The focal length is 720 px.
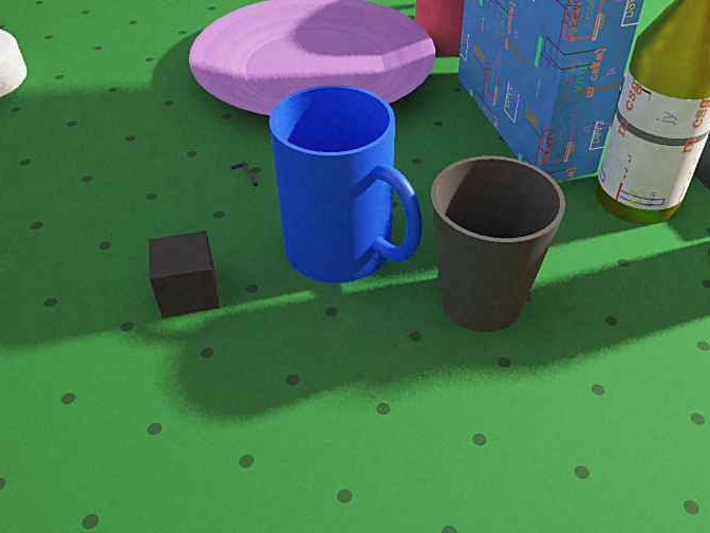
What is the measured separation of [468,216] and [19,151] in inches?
15.25

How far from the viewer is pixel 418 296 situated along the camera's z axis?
0.496 metres

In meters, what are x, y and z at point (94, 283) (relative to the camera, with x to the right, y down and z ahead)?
(-0.179, 0.012, 0.510)

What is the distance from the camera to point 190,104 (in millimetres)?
669

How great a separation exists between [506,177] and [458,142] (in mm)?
173

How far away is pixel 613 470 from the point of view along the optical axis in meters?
0.399

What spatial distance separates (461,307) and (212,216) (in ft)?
0.696

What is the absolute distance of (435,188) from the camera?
43.2 cm

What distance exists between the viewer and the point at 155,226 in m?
0.551

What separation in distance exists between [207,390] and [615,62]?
0.364 m

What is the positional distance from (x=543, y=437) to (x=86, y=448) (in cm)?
26.2

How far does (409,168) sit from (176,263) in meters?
0.219

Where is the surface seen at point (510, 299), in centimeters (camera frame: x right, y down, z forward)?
(9.7, 2.1, 44.6)

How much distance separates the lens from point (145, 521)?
1.270 ft

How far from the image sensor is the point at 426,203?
56.5 centimetres

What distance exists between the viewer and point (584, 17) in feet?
1.575

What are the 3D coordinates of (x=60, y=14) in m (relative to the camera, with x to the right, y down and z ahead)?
(-0.314, -0.270, 0.795)

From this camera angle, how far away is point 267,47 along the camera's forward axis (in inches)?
28.89
